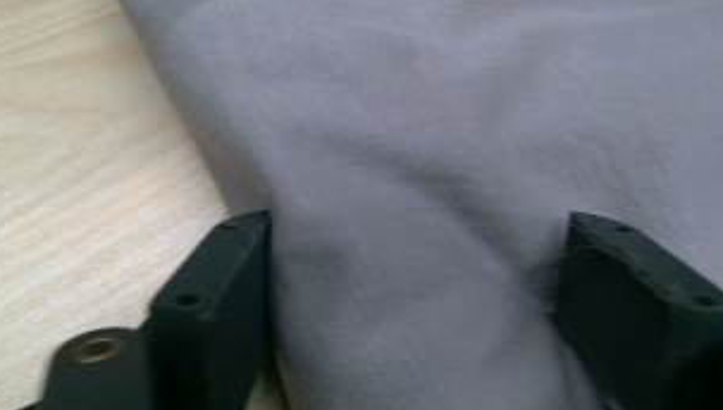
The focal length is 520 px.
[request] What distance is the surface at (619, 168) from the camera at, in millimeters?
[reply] 102 millimeters
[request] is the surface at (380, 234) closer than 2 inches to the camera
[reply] no
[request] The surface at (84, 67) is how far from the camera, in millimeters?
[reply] 138 millimeters
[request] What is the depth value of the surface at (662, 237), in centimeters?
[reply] 10 centimeters
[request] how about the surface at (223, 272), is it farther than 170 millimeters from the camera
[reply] no
